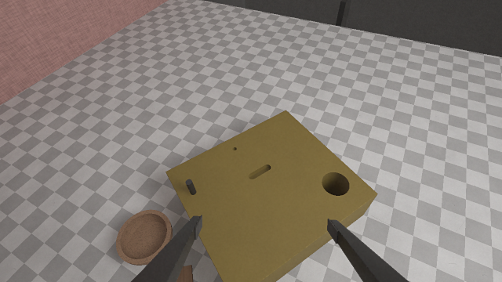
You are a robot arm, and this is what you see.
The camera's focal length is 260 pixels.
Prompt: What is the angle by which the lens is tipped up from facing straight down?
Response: 40 degrees

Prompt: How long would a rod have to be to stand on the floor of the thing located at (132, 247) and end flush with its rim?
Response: 1.6 centimeters

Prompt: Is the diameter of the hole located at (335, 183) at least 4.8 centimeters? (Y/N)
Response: N

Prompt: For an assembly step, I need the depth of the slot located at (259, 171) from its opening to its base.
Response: 0.7 centimeters

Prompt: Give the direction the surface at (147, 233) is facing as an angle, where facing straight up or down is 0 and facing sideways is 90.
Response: 0 degrees

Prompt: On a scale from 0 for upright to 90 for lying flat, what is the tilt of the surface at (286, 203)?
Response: 90 degrees

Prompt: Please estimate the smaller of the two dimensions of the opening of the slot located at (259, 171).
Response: 0.9 centimeters

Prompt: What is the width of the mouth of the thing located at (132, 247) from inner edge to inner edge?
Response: 5.2 centimeters

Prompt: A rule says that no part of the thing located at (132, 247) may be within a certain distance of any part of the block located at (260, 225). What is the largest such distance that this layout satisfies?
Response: 2.2 centimeters

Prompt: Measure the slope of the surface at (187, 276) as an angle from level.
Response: 0 degrees

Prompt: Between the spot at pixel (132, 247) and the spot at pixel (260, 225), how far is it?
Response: 15.8 centimeters

